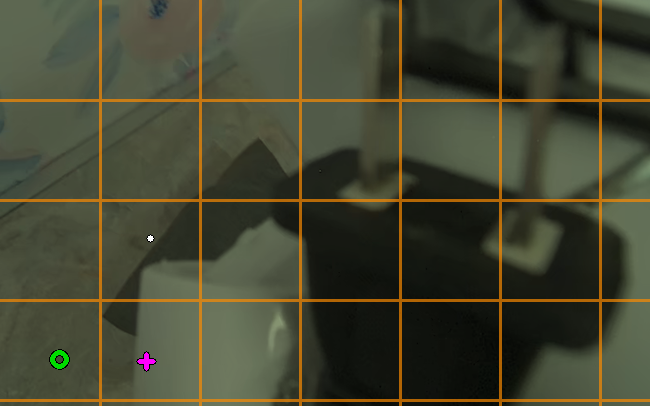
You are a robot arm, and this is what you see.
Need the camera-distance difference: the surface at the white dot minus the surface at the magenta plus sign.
40.0 cm
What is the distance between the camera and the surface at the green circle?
40.1 cm
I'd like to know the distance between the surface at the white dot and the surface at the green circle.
11.8 cm
